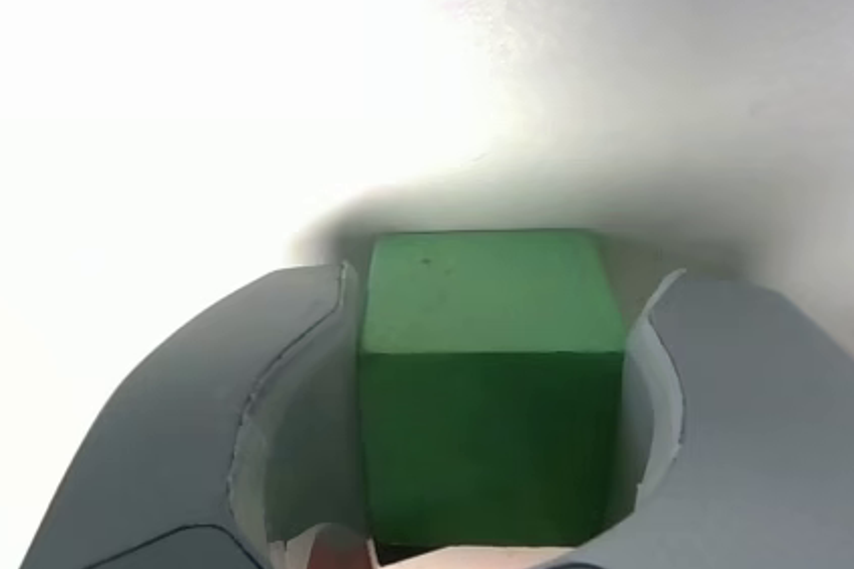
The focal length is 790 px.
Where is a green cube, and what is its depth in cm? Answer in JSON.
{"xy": [491, 350], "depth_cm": 11.0}
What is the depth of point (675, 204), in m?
0.140
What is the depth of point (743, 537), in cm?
6.4
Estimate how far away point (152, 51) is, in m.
0.136
